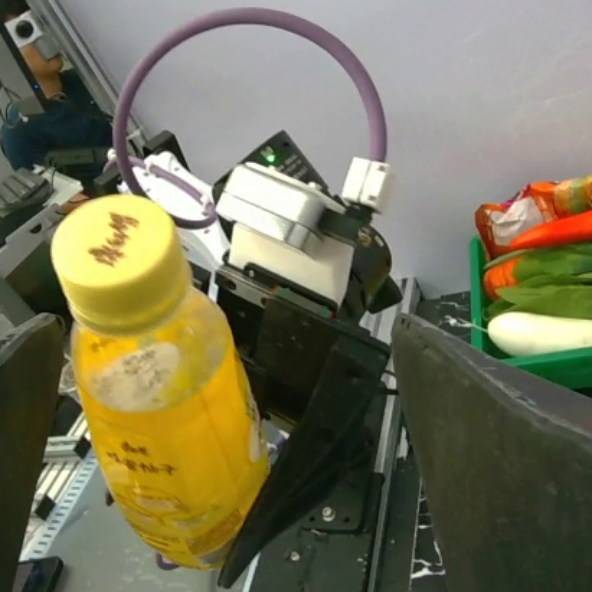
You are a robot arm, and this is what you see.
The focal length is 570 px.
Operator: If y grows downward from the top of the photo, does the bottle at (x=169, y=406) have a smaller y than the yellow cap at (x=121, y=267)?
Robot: no
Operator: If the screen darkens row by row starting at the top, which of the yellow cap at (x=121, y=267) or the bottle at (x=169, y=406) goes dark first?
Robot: the yellow cap
